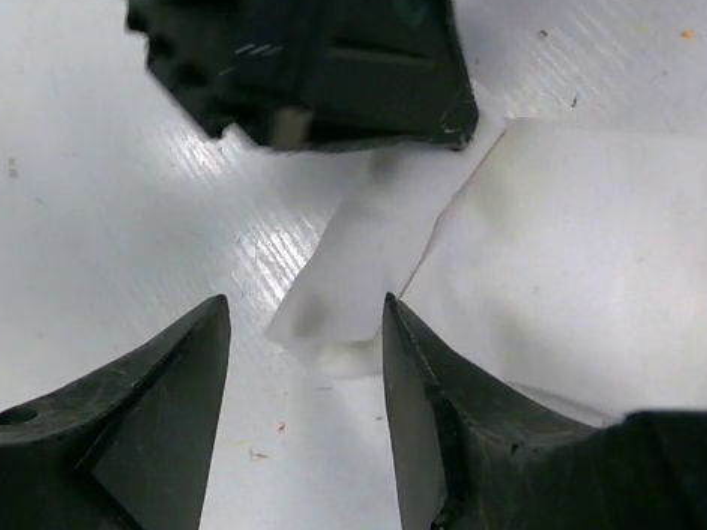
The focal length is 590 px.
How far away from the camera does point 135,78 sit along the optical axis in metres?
0.24

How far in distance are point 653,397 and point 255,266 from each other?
0.459ft

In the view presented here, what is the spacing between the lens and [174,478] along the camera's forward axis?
99 millimetres

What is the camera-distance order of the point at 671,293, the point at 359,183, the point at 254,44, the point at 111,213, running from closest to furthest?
the point at 254,44 < the point at 671,293 < the point at 359,183 < the point at 111,213

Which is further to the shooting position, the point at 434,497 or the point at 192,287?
the point at 192,287

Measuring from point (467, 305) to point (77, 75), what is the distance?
191 millimetres

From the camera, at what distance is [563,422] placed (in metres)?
0.08

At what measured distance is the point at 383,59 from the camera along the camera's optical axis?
0.15 meters

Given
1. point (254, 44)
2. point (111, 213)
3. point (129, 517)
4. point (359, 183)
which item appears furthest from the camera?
point (111, 213)

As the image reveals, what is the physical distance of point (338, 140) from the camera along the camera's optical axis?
0.15m

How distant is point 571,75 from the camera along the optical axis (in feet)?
0.64

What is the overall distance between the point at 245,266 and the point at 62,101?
4.54 inches

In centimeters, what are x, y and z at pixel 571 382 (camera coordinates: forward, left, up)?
(19.3, -6.9, -3.7)

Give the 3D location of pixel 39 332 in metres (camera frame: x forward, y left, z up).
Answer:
(0.248, 0.135, -0.029)

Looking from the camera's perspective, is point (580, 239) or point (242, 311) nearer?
point (580, 239)

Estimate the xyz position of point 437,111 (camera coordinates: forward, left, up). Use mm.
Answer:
(172, -24, 45)

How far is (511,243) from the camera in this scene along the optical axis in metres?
0.20

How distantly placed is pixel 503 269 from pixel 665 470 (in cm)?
16.9

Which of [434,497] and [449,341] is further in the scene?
[449,341]

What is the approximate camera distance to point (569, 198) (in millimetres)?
194

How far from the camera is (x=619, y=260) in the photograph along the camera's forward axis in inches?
7.49

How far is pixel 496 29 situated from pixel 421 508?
16.7 cm

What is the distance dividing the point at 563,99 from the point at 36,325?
0.23 meters
